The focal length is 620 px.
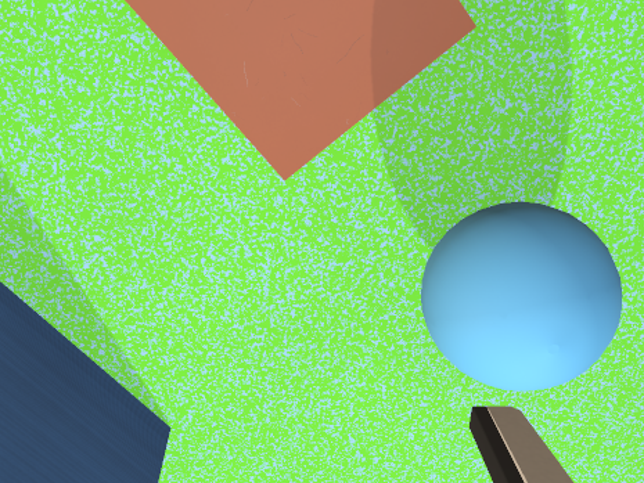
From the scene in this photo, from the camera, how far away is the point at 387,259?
216mm

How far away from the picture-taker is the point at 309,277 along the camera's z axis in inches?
8.56

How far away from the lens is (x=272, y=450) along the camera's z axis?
9.83 inches

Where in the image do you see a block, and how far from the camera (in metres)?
(24, 450), 0.174 metres

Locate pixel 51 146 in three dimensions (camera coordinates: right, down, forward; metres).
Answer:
(-0.085, -0.030, 0.192)

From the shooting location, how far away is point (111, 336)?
0.223m

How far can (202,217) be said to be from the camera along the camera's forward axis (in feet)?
0.675

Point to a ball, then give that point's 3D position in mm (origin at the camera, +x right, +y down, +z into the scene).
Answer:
(521, 296), at (52, 15, 164)

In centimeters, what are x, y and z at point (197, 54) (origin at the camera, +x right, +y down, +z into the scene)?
(-3.7, -5.5, 18.2)

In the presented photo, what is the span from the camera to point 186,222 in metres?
0.206

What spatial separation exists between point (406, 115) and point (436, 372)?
0.331ft

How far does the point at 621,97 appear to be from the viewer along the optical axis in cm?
19.8

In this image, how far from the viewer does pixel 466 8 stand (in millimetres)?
184

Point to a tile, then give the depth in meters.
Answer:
(298,26), 0.181 meters
